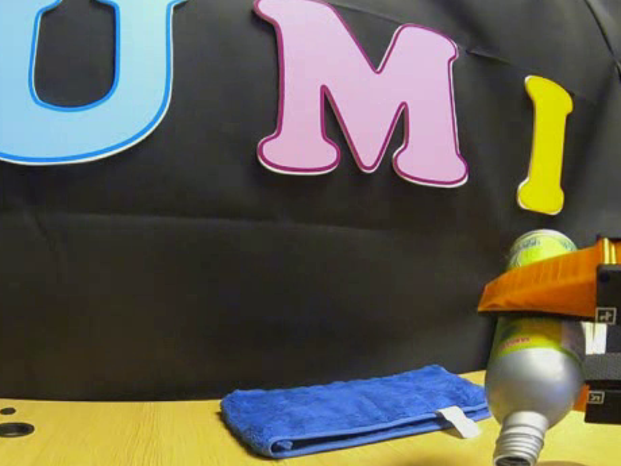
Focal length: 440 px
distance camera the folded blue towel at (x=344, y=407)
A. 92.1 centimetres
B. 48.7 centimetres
B
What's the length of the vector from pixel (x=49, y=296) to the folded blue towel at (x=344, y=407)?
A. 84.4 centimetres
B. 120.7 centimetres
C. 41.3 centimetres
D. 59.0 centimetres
C
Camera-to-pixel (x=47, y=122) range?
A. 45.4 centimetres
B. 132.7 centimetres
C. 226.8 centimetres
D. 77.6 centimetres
A
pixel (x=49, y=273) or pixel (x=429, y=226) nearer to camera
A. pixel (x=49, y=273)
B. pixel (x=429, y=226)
A
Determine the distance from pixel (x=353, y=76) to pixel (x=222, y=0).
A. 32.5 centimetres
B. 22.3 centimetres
B
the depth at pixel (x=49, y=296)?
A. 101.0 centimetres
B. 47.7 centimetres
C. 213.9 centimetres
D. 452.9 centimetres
B
